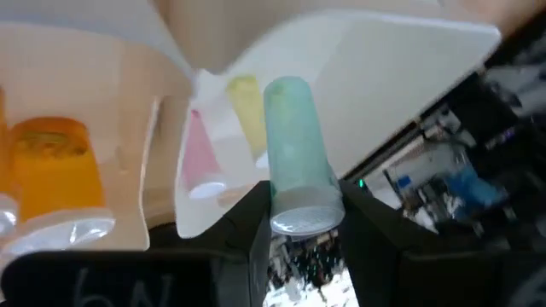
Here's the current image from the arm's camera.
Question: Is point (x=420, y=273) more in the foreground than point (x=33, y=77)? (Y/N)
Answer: Y.

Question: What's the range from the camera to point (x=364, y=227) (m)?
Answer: Point (x=364, y=227) has a depth from the camera of 0.076 metres.

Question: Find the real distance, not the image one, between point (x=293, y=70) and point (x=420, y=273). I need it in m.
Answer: From point (x=293, y=70) to point (x=420, y=273) it is 0.193 metres.

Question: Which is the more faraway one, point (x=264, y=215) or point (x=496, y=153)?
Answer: Of point (x=264, y=215) and point (x=496, y=153), the one with the larger depth is point (x=496, y=153).

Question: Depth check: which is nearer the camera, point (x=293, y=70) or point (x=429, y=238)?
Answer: Of point (x=293, y=70) and point (x=429, y=238), the shallower in depth is point (x=429, y=238).

